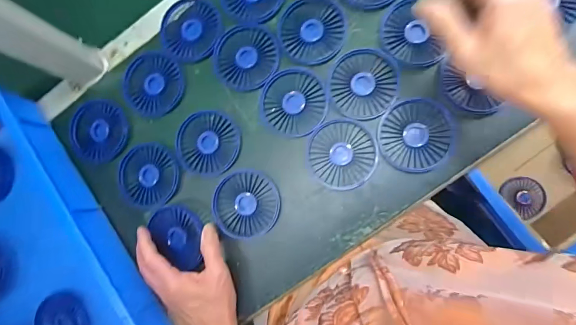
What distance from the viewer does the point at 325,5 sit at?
43.9cm

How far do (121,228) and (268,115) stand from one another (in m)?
0.26

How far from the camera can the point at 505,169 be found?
28.46 inches

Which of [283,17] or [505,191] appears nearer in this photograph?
[283,17]

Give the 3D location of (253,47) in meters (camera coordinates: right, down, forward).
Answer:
(-0.046, -0.152, 0.451)

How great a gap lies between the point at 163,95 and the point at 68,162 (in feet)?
0.56

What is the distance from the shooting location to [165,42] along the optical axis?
1.549 ft

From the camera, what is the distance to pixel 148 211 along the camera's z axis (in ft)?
1.54

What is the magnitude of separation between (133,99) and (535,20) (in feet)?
1.50

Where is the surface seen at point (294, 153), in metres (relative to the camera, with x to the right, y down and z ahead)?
(0.009, -0.012, 0.437)

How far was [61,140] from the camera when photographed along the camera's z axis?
48.9 centimetres

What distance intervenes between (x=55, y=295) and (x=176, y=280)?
0.22 m

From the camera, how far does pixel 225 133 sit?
45.2cm

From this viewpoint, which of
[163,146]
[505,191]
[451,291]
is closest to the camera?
[451,291]

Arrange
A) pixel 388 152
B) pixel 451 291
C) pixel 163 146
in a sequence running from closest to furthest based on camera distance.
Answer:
pixel 451 291 → pixel 388 152 → pixel 163 146

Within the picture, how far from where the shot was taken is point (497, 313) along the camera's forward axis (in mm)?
210

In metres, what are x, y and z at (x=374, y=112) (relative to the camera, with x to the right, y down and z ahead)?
(0.108, -0.062, 0.422)

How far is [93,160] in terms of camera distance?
0.48m

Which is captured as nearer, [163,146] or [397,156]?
[397,156]

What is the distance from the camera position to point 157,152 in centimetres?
46.5

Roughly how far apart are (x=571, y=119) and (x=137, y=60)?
19.36 inches

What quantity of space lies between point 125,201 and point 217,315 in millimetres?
203

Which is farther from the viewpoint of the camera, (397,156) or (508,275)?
(397,156)
